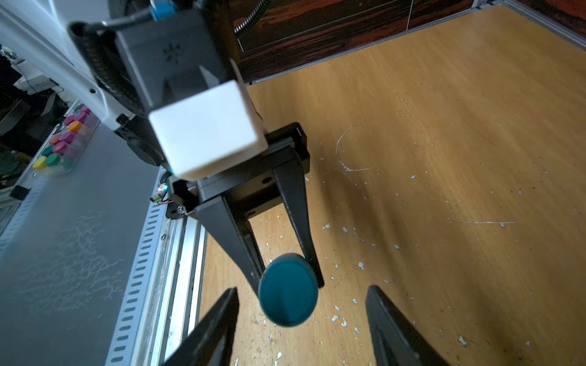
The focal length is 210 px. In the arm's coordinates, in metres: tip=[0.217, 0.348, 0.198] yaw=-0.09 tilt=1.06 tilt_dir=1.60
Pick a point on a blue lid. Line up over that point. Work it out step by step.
Blue lid: at (287, 287)
Going straight down, the gripper lands at: (302, 301)
Offset right in the picture ≈ -0.008 m
Offset up in the picture ≈ 0.005 m
Picture right, in the arm's axes = (cos(yaw), sin(yaw)) = (cos(-0.09), sin(-0.09)) = (0.996, -0.090)
Picture up, in the arm's axes = (-sin(yaw), cos(yaw)) = (0.090, 0.996)
Move = offset right * picture right + offset up * picture up = -0.008 * (0.996, -0.090) + 0.005 * (0.090, 0.996) = (-0.008, 0.006) m
Target = tip + move = (0.217, 0.348) + (-0.008, 0.006) = (0.209, 0.354) m
Distance to move = sqrt((-0.008)^2 + 0.006^2) = 0.010 m
Lined up to begin with (within 0.02 m)? 0.010 < 0.02, so yes
